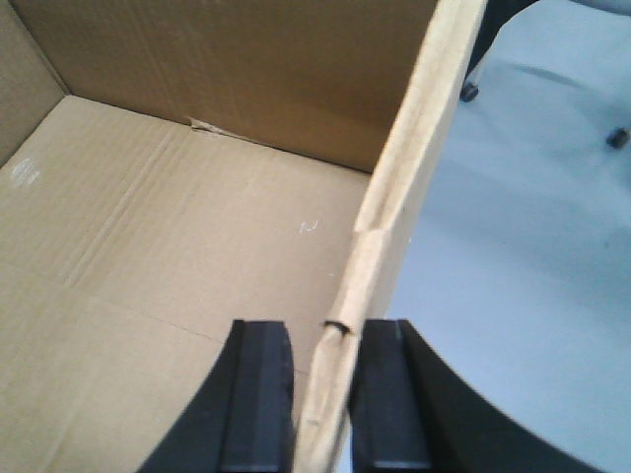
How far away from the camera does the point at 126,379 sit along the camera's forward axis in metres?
0.281

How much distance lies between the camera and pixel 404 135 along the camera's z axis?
115 mm

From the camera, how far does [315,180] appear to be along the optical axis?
0.341 metres

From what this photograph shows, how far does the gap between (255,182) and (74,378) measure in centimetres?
16.1

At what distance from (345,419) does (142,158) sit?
0.978 feet

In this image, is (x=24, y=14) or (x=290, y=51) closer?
(x=290, y=51)

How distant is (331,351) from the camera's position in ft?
0.325

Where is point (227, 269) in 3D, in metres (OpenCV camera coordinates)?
(-0.055, 0.030, 0.308)

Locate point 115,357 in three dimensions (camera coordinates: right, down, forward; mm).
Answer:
(-115, 78, 285)

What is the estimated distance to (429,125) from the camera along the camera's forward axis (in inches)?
4.53

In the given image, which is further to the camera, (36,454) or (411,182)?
(36,454)

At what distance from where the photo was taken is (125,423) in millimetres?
278

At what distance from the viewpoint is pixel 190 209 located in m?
0.331

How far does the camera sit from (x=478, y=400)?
81 mm

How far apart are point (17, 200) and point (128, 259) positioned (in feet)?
0.323

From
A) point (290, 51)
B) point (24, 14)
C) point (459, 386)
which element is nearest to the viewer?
point (459, 386)

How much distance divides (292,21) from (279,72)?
0.137ft

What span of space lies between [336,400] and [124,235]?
26.5 centimetres

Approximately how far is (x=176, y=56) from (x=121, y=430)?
0.727ft

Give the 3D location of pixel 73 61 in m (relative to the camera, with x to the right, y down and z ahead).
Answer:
(-0.186, -0.123, 0.382)

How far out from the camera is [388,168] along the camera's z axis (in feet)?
0.369

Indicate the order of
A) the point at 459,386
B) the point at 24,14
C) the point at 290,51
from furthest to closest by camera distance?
the point at 24,14
the point at 290,51
the point at 459,386
